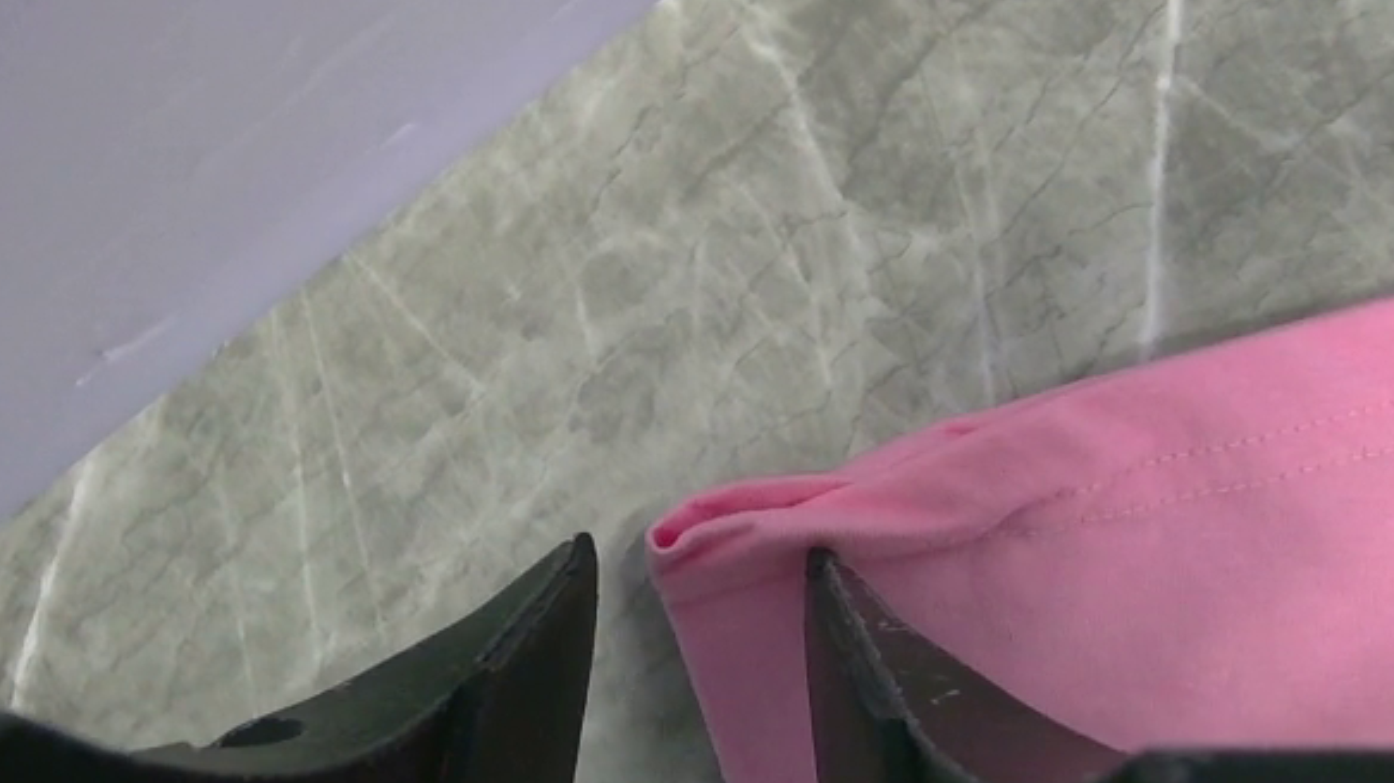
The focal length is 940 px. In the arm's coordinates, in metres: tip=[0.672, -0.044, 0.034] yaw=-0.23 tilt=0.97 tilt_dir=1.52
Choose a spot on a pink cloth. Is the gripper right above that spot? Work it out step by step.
Pink cloth: pixel (1230, 545)
Where the gripper would land: (706, 567)
Gap right in the image ≈ 0.079 m
Gap up in the image ≈ 0.004 m
Image right, in the arm's axes = (cos(yaw), sin(yaw)) = (cos(-0.23), sin(-0.23)) = (0.974, -0.228)
Image up, in the arm's axes = (-sin(yaw), cos(yaw)) = (0.228, 0.974)
Move = gap right × image right + gap up × image up = 0.079 × (0.974, -0.228) + 0.004 × (0.228, 0.974) = (0.078, -0.014) m
New position = tip + move = (0.672, -0.044) + (0.078, -0.014) = (0.750, -0.058) m
Distance to move = √(0.078² + (-0.014)²) = 0.079 m
Lined up (within 0.02 m)? 0.079 ≥ 0.02, so no
